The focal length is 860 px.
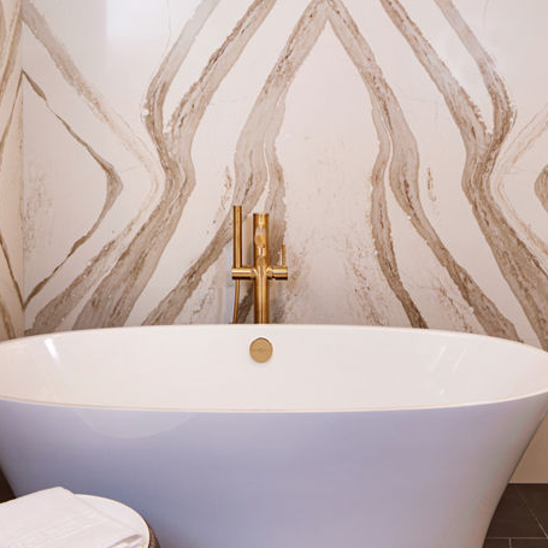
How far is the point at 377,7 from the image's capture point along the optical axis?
279cm

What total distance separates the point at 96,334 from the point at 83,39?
3.25 feet

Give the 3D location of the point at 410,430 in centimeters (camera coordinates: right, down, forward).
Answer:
(27, 31, 178)

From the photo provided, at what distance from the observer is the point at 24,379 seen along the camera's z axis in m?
2.35

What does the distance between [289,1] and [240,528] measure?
67.2 inches

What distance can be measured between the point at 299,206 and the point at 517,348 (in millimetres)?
867

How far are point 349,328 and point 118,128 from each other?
3.31 feet

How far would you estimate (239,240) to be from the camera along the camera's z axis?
2.72 meters

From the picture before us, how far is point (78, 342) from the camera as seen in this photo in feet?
8.32

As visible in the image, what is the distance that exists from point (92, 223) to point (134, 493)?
1.23 metres

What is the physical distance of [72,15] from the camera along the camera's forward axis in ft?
9.08

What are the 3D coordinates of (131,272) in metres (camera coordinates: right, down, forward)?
(-0.48, -0.01, 2.88)

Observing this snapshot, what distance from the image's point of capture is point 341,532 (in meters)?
1.90

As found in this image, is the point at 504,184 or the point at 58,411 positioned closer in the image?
the point at 58,411

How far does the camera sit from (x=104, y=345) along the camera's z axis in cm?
257

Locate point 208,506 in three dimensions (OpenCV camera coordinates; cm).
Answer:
(-14, 49, 185)

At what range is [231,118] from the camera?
283 centimetres

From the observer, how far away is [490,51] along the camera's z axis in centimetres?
282

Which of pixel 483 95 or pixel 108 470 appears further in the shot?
pixel 483 95

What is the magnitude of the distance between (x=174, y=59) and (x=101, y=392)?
1103 mm
